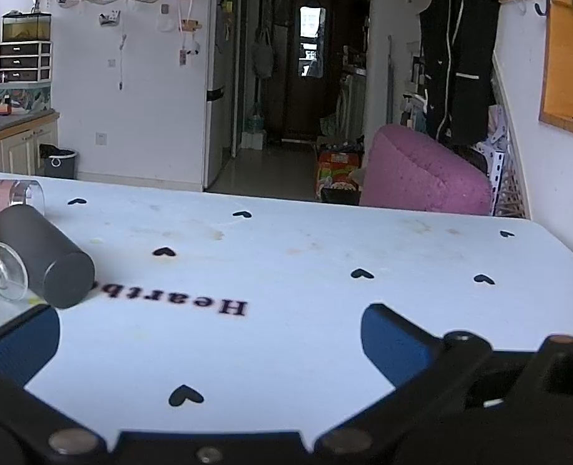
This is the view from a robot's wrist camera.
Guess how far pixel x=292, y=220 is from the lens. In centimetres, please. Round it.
The camera sees pixel x=292, y=220 at a depth of 68 centimetres.
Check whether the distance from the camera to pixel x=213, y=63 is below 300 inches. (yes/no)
yes
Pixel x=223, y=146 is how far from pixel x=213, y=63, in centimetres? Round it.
Pixel x=213, y=63 and pixel x=223, y=146 are 81 centimetres apart.
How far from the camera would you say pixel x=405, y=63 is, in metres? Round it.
The distance from the camera to pixel x=405, y=63 is 2.51 metres.
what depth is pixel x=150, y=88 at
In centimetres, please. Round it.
The z-distance from the camera to pixel x=150, y=88 is 281 centimetres.
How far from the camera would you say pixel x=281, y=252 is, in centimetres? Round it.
The distance between the lens and pixel x=281, y=252 is 57 centimetres.
